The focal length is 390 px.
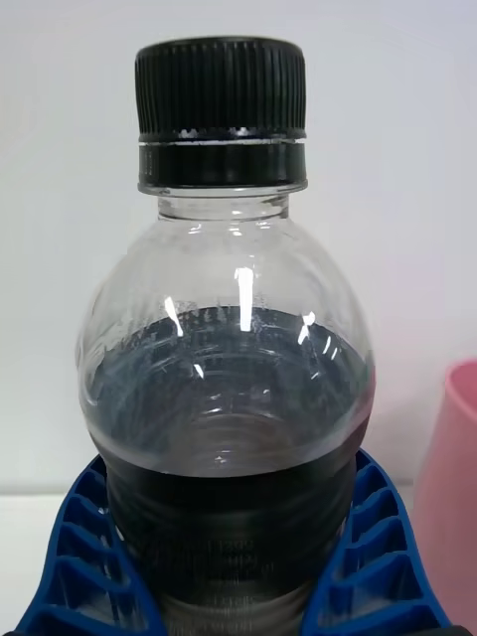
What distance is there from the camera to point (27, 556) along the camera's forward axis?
0.357 meters

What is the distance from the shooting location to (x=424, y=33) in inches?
12.97

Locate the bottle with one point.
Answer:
[227,378]

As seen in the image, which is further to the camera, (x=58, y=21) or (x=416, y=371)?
(x=416, y=371)

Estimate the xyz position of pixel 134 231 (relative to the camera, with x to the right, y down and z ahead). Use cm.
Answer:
(-9.4, -8.2, 35.8)

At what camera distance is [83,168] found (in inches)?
13.27

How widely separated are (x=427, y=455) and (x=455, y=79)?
32.3 centimetres

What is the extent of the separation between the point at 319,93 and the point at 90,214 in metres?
0.227

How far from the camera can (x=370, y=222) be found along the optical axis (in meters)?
0.376

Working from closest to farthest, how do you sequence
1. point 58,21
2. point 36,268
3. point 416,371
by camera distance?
point 58,21
point 36,268
point 416,371

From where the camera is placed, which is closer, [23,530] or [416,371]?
[23,530]

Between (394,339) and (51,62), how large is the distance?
0.407 m

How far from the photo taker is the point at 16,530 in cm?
38.1

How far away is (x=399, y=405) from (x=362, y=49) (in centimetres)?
36.1

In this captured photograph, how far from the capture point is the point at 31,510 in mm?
405

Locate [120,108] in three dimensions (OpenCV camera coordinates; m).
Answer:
(-0.098, -0.177, 0.325)

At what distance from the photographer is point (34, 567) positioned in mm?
349

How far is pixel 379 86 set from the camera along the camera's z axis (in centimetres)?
33.9
